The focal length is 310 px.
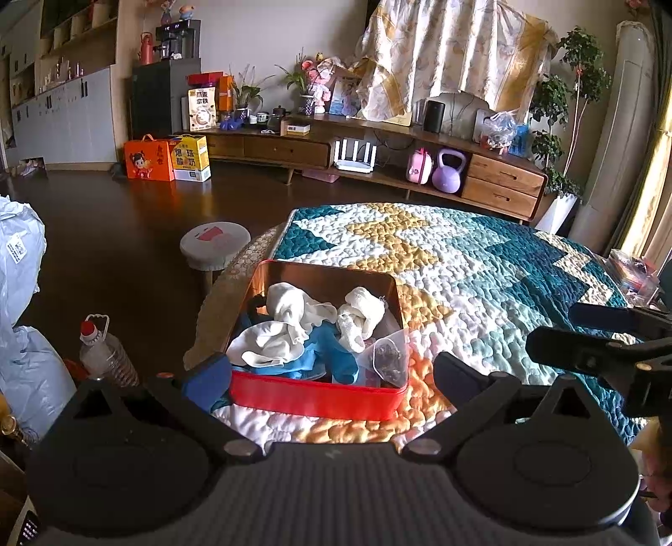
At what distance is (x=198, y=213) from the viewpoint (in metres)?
1.685

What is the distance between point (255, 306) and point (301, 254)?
208 mm

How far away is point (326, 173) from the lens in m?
1.949

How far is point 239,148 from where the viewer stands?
6.326 ft

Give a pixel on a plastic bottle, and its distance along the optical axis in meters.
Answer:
(105, 353), 0.672 meters

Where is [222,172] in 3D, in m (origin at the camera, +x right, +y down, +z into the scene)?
(-0.827, -0.805, 2.167)

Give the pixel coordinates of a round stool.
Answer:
(214, 246)

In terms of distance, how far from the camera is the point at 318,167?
75.48 inches

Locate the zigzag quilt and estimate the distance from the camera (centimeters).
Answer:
[483,277], 54.7 centimeters

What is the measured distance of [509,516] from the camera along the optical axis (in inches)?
1.33

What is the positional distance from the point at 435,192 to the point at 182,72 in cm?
199.6

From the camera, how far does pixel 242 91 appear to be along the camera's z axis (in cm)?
196.9

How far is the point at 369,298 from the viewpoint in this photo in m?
0.351

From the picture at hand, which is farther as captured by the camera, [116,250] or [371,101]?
[371,101]

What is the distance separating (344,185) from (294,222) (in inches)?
61.82

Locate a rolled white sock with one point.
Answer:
[359,317]

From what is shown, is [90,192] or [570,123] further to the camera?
[90,192]

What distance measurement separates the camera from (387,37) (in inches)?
57.76

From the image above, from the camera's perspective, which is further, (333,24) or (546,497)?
(333,24)

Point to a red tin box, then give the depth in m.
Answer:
(319,399), 0.287 m

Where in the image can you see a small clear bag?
(389, 357)

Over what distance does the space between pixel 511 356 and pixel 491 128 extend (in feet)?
5.843

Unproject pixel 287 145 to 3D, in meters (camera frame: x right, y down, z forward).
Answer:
(-0.285, -0.849, 1.854)
